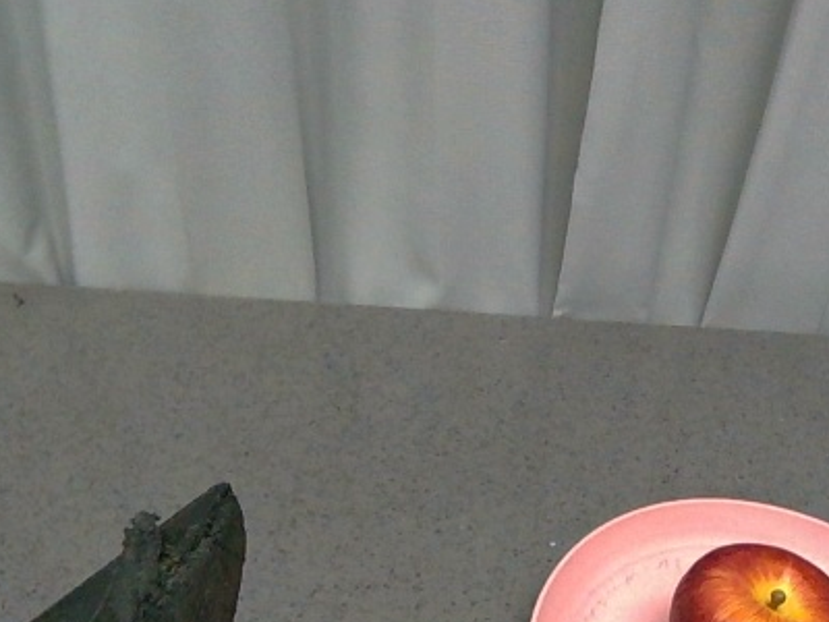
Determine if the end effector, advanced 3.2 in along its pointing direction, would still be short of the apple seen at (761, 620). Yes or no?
yes
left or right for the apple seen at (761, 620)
right
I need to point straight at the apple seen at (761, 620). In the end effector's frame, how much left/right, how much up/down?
right 3.9 in / down 7.9 in
